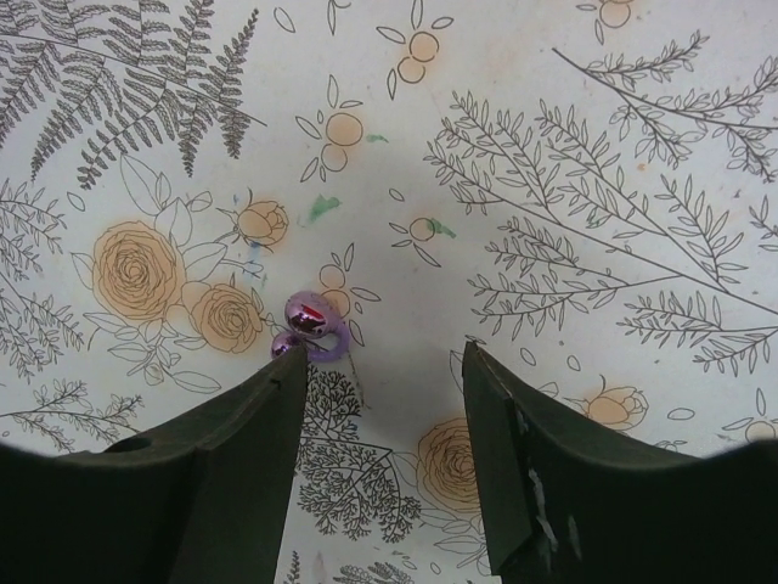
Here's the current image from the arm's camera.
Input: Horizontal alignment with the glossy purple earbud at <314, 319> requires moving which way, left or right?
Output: left
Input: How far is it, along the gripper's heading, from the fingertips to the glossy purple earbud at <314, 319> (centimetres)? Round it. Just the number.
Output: 2
